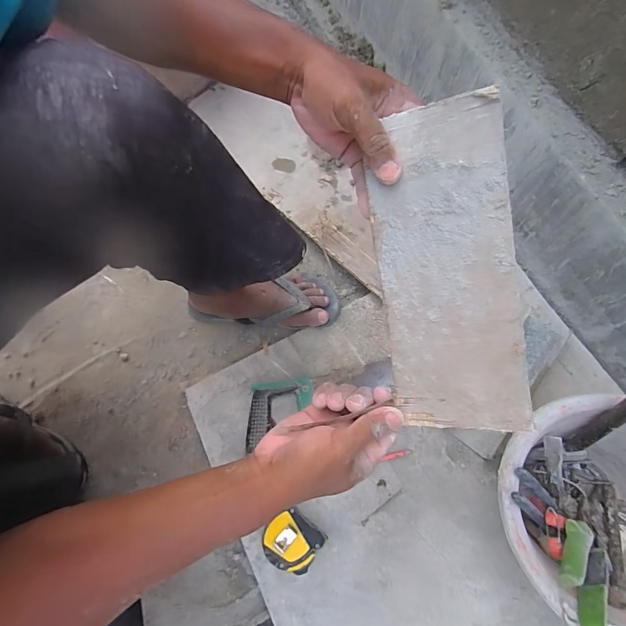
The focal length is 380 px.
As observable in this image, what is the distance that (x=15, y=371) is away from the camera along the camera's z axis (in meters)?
0.629

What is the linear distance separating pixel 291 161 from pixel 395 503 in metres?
0.631

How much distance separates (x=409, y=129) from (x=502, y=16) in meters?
0.471

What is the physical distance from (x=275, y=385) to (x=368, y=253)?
27.3cm

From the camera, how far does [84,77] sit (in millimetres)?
238

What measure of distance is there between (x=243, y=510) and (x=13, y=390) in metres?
0.538

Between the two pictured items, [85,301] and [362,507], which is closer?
[362,507]

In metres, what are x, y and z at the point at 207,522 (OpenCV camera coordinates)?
(-0.074, 0.150, 0.277)

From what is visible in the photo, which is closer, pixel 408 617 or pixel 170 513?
pixel 170 513

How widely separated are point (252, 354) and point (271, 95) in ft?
1.356

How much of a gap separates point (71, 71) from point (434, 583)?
25.62 inches

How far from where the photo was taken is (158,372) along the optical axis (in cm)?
63.6

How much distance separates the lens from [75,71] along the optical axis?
23.6cm

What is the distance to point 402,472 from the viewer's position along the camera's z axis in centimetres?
56.0

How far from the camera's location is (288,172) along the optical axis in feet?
2.439

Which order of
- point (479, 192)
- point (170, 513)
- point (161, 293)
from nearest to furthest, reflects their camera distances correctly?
1. point (479, 192)
2. point (170, 513)
3. point (161, 293)

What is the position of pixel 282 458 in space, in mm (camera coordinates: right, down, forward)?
(-22, 109, 288)

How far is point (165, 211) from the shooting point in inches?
12.93

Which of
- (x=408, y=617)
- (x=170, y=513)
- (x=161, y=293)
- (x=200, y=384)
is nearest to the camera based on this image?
(x=170, y=513)

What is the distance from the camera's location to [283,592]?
1.674 feet

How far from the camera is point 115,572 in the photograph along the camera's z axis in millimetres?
264

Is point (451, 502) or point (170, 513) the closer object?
point (170, 513)

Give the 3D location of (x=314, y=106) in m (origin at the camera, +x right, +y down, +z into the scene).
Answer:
(0.002, -0.154, 0.283)
